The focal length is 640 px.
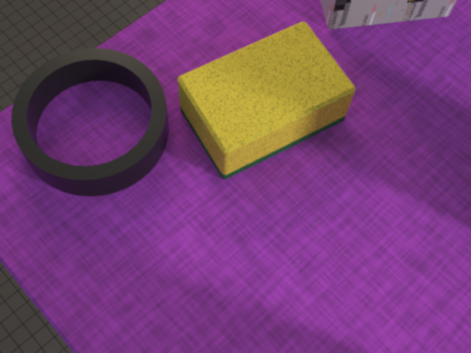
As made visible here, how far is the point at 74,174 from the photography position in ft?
1.219

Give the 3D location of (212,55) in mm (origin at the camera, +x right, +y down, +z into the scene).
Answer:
(-16, -84, 440)

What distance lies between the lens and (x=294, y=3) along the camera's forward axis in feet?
1.518

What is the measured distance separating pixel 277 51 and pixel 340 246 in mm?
127

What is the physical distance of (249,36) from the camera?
449mm

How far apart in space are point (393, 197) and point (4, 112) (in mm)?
256

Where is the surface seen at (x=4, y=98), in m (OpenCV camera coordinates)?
(-0.506, -0.170, 1.394)

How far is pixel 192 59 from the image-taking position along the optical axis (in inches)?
17.26

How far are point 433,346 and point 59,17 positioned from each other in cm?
133.6

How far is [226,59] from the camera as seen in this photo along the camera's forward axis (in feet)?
1.289

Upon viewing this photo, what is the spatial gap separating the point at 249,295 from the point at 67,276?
10.6cm

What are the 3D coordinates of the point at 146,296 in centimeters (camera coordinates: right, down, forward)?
(-5.1, 6.9, 36.7)

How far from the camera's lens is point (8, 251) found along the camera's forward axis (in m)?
0.375

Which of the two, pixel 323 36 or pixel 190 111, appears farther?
pixel 323 36

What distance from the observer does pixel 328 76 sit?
0.390m

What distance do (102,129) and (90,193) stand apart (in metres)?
0.048

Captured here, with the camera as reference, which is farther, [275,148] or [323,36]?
[323,36]

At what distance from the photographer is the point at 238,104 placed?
1.244ft

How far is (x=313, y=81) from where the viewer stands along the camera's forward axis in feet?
1.272

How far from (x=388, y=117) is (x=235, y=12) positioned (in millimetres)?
133
